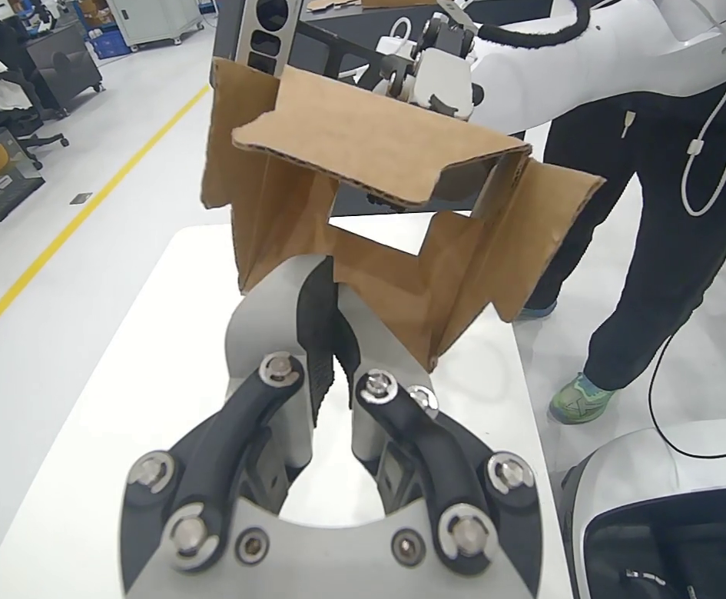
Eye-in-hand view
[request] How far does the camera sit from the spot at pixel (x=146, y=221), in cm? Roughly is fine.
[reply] 188 cm
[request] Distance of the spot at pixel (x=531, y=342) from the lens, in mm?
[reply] 1268 mm
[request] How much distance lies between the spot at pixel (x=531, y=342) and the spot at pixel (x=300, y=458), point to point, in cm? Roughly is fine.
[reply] 131 cm
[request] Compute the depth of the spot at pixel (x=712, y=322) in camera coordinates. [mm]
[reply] 1281 mm
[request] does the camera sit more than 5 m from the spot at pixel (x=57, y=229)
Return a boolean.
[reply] False
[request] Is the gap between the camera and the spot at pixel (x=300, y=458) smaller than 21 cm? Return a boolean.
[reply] True
